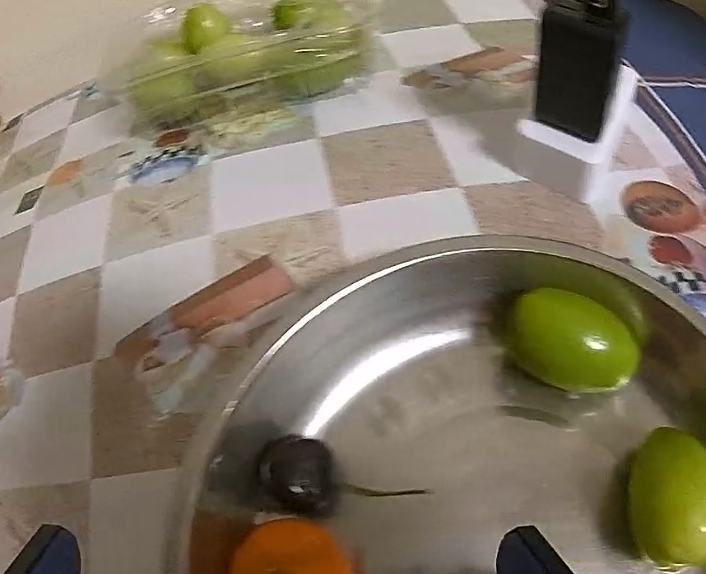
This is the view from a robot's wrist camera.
When the surface at [310, 547] and the surface at [517, 208] are compared by distance to the camera, the closer is the surface at [310, 547].
From the viewpoint of this photo, the surface at [236, 446] is 17cm away.
The distance from the surface at [236, 446] to the surface at [517, 208] is 18cm.
Looking at the surface at [369, 55] and the surface at [35, 419], the camera sits closer to the surface at [35, 419].
distance from the surface at [35, 419] to the surface at [602, 69] is roughly 32cm
When the surface at [139, 195] and the surface at [602, 69] are compared by camera distance, the farther is the surface at [139, 195].
The 3D distance between the surface at [369, 55] and the surface at [139, 195] comes to 18cm.
